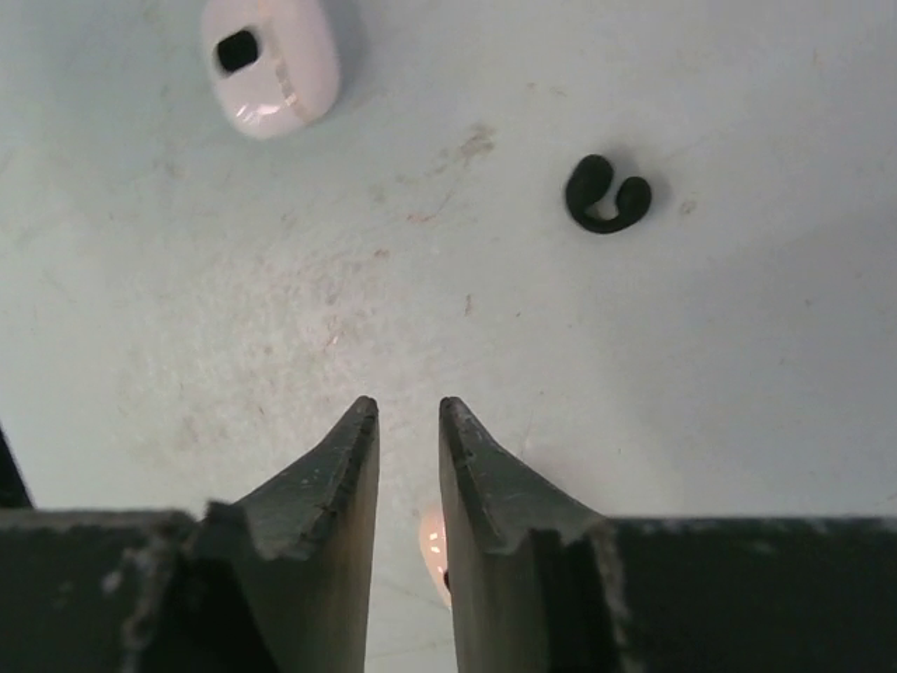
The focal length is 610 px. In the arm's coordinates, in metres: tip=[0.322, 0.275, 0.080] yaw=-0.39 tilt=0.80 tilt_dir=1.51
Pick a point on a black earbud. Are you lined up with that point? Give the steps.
Black earbud: pixel (590, 178)
Spot straight below the gripper: (472, 358)
Error right in the image: about 0.040 m
Error up in the image: about 0.061 m
Image right, in the arm's axes = (cos(yaw), sin(yaw)) = (cos(-0.39), sin(-0.39)) = (0.925, -0.380)
Image up, in the arm's axes = (-sin(yaw), cos(yaw)) = (0.380, 0.925)
Move = error right * image right + error up * image up = 0.040 * (0.925, -0.380) + 0.061 * (0.380, 0.925) = (0.060, 0.041) m
Target = tip + move = (0.322, 0.275) + (0.060, 0.041) = (0.382, 0.316) m
Length of the move = sqrt(0.060^2 + 0.041^2) = 0.073 m
Lined up (within 0.02 m)? 0.073 >= 0.02, so no
